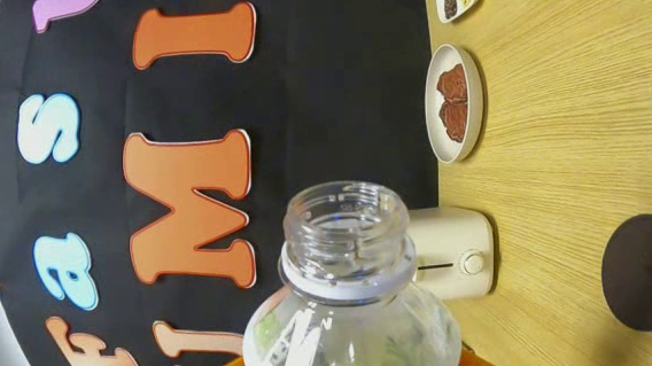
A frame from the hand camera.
1. Relative to the camera, is the dark round coaster at column 649, row 271 farther off than point column 467, row 84?
No.
2. The dark round coaster at column 649, row 271 from point column 350, row 31, distance? (in centimetres)
approx 66.3 cm
3. I'm trying to figure out if point column 365, row 361 or point column 242, row 126 is closer to the camera. Which?
It's point column 365, row 361.
